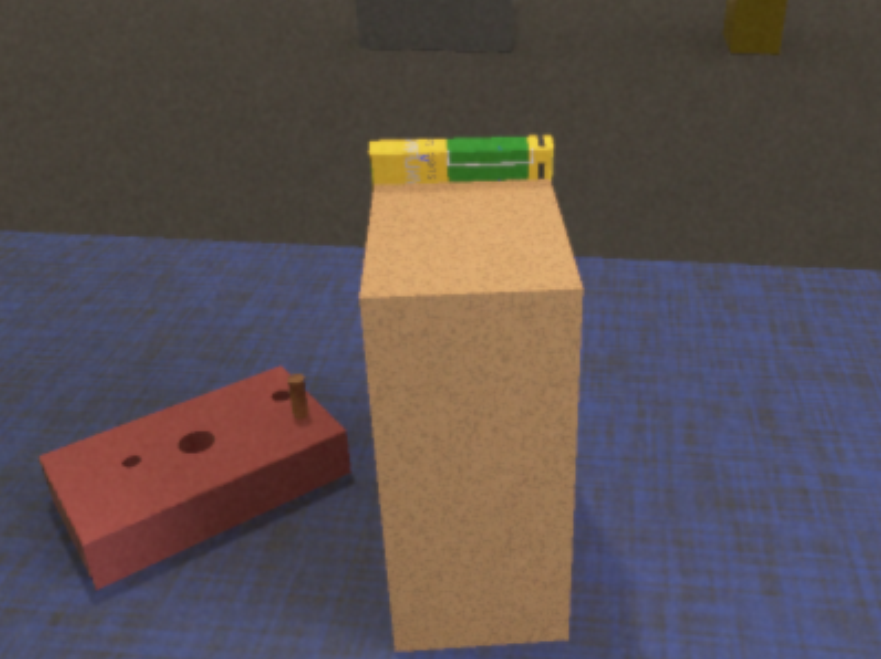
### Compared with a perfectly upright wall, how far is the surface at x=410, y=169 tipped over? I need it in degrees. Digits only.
14

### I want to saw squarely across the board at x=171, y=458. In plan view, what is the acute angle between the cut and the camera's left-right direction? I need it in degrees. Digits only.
58

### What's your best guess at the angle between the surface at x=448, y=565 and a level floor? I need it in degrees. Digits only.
90

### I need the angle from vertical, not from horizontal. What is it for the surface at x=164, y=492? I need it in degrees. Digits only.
90

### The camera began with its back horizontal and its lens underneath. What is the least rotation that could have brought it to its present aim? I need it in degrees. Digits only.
58

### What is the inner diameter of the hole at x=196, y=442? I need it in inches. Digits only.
0.5

